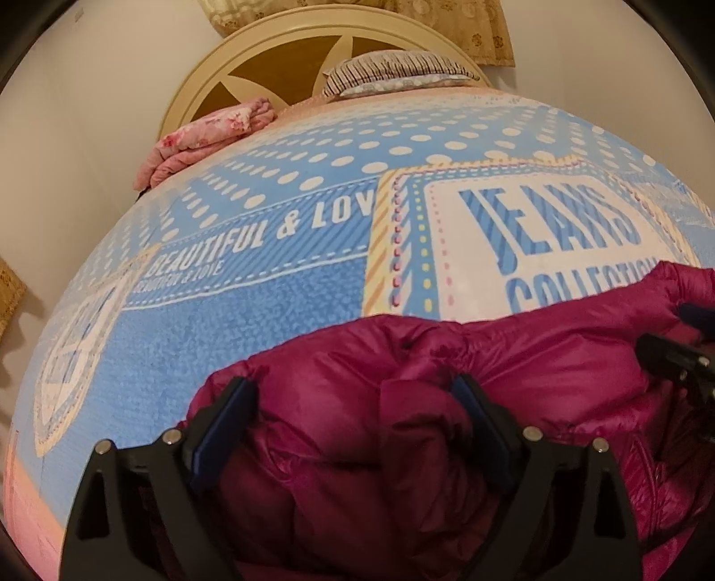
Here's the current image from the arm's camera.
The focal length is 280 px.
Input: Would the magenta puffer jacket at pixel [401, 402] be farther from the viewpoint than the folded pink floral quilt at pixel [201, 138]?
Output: No
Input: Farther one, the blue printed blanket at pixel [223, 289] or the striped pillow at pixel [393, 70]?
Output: The striped pillow
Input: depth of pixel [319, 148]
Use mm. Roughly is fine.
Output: 386mm
